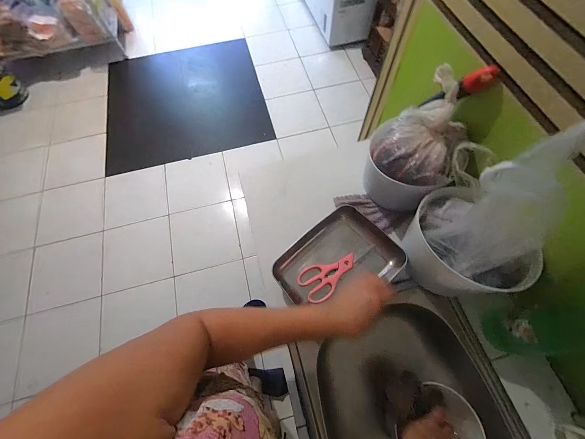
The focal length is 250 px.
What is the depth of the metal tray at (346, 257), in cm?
56.9
